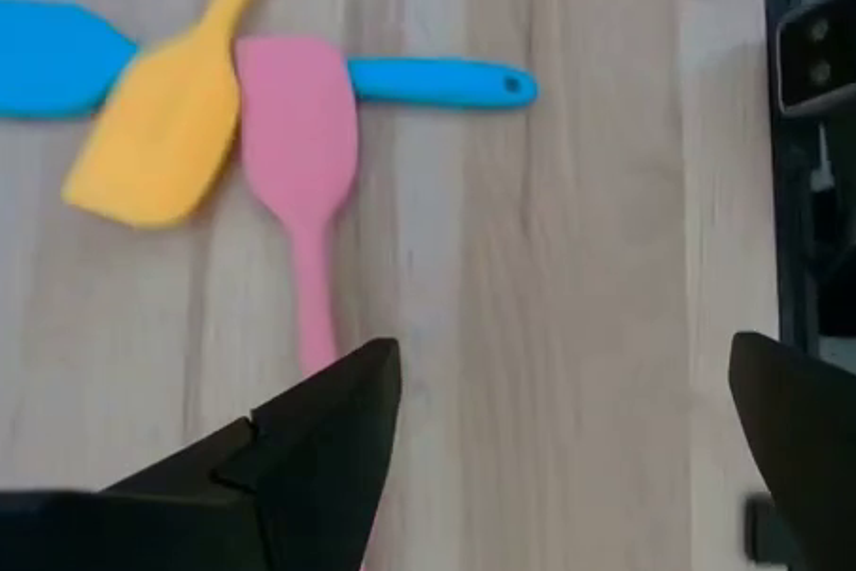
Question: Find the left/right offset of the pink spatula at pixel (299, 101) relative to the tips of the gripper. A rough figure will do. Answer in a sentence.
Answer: Measured left/right from the fingertips, the pink spatula at pixel (299, 101) sits 0.08 meters to the left.

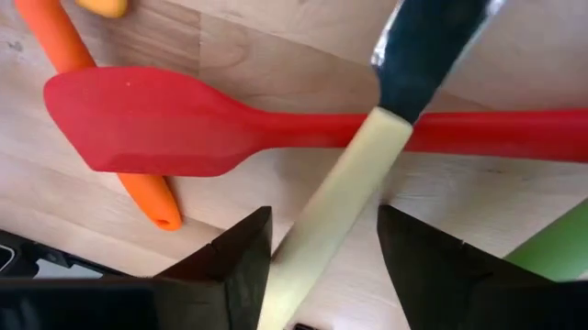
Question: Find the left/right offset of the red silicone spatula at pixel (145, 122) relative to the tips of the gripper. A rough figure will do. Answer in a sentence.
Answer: Measured left/right from the fingertips, the red silicone spatula at pixel (145, 122) sits 0.06 meters to the left.

